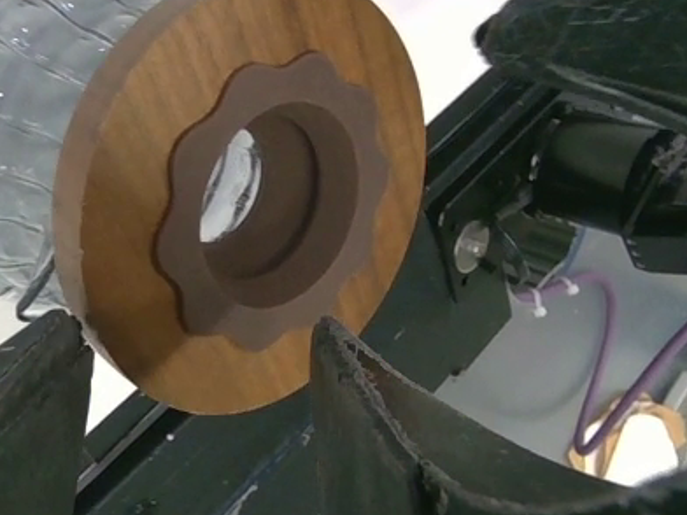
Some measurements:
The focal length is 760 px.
Where along the depth axis is pixel x=63, y=351, counting from the camera? Tell me briefly. Answer: About 11.9 cm from the camera.
If you measured straight from pixel x=63, y=351 to pixel x=368, y=25 with a ruler, what would you get? Tell me briefly. Answer: Just about 9.8 cm.
distance from camera to pixel x=368, y=25? Tell me briefly. Answer: Somewhere near 17.1 cm.
Checking: how far is pixel x=160, y=358 from my camera right now? Tell me briefly. Answer: 15.4 cm, roughly.
Find the distance between pixel x=276, y=291 and pixel x=449, y=153. Tell me briefly. Answer: About 23.8 cm, straight-line.
